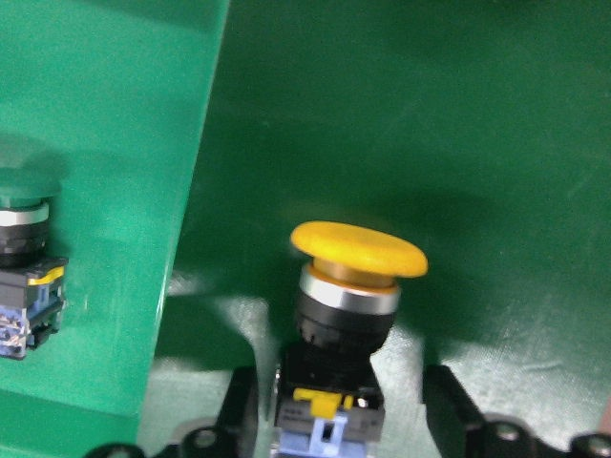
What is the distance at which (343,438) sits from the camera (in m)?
0.136

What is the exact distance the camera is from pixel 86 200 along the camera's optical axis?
209 millimetres

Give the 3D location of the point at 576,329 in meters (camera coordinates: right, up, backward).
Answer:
(0.086, -0.032, -0.141)

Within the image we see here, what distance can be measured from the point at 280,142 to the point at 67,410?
0.186m

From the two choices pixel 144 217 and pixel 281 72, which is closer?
pixel 281 72

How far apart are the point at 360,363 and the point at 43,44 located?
0.192 m

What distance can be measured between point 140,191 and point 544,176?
6.57 inches

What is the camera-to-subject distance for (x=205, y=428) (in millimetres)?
111

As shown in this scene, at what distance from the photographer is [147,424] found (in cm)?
15.1

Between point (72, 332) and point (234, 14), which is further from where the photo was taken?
point (72, 332)

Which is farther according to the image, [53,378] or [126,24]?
[53,378]

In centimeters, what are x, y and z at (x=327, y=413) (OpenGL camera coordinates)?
(0.6, -5.4, -13.0)

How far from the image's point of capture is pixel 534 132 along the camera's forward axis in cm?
13.2

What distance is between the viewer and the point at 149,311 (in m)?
0.218

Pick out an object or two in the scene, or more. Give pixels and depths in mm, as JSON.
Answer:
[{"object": "yellow button", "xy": [359, 251], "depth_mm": 122}]

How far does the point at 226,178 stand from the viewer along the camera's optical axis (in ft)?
0.448

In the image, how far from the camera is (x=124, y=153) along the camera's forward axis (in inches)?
8.07

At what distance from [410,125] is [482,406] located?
95mm
